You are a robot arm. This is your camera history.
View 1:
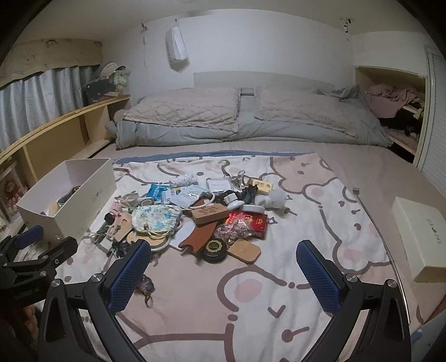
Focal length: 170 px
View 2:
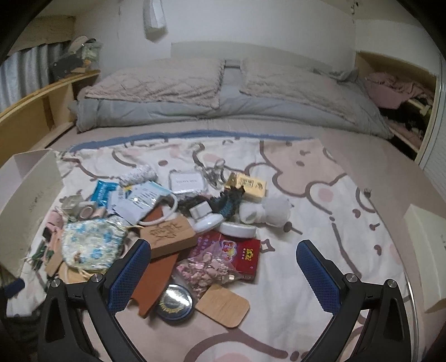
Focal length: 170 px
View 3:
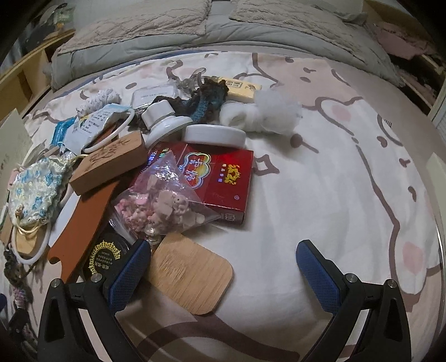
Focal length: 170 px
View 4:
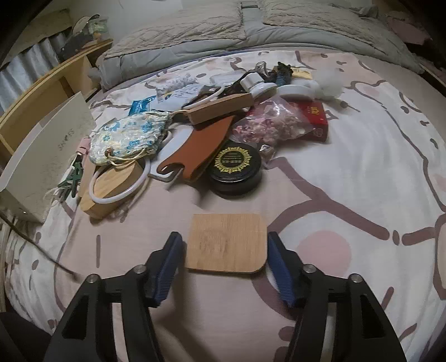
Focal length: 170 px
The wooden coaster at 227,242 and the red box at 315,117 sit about 5.7 inches from each other.
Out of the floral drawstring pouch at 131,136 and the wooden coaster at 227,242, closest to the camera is the wooden coaster.
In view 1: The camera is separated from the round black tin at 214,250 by 11.7 inches.
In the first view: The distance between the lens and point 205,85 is 43.0 inches.
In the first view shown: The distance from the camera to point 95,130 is 36.7 inches.
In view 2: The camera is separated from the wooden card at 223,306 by 6.5 inches.
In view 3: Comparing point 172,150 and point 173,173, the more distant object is point 172,150.
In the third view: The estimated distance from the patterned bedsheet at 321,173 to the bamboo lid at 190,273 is 5.6 inches.
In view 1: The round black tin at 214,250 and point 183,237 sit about 3.2 inches from each other.
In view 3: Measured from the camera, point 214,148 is 5.2 inches away.
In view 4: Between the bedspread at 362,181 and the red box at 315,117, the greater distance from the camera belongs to the red box.
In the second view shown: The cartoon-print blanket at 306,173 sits 15.2 inches from the camera.
